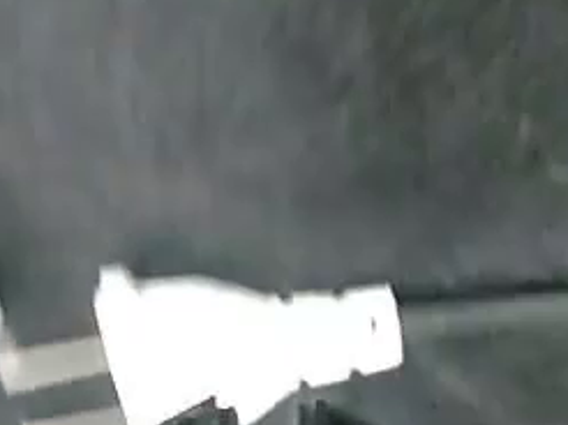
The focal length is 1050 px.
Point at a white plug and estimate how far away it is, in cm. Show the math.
Pixel: (188, 340)
Opposite edges: (106, 353), (398, 323)
Size in pixels = √((398 − 106)² + (353 − 323)²) = 294 px
Actual size ≈ 4.2 cm
Depth = focal length × actual size ÷ size in pixels = 1050 × 4.2 ÷ 294 = 15.0 cm
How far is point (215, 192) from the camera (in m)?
0.137
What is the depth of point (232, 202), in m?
0.137
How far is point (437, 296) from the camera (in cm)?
14.7
